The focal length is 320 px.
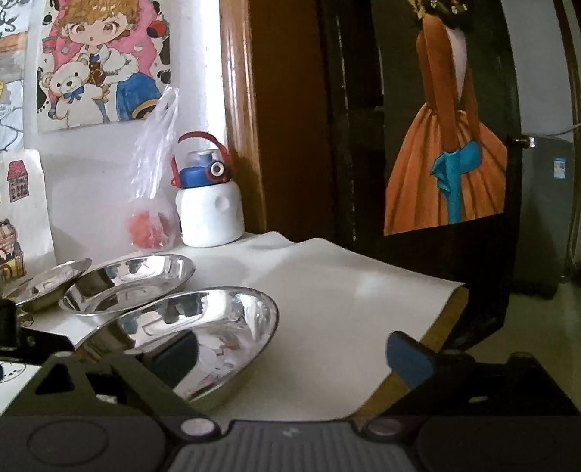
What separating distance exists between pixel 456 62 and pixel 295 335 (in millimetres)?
952

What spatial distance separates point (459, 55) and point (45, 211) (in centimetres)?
112.0

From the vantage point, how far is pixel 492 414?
5.0cm

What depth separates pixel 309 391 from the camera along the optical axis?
18.0cm

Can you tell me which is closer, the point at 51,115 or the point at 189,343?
the point at 189,343

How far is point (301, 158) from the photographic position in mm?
628

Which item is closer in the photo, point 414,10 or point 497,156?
point 414,10

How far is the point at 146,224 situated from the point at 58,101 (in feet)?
0.89

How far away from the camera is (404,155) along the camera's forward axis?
30.18 inches

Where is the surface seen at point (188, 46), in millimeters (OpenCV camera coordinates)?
(-208, -395, 554)

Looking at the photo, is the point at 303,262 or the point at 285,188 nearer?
the point at 303,262

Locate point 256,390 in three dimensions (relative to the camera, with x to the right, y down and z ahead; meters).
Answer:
(-0.021, 0.095, 0.180)

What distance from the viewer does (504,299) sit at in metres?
1.17

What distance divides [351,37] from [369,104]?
175mm

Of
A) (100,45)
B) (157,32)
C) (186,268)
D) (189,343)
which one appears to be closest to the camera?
(189,343)

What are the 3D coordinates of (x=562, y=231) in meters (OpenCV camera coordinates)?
(1.466, -0.056, 1.260)

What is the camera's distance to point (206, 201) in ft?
1.61

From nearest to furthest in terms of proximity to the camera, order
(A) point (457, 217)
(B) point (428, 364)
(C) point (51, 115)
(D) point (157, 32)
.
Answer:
(B) point (428, 364), (C) point (51, 115), (D) point (157, 32), (A) point (457, 217)

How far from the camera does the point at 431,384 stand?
68mm

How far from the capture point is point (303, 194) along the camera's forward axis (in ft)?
2.12

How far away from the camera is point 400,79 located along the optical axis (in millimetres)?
716

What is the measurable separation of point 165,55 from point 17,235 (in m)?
0.42

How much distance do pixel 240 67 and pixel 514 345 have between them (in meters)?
1.42
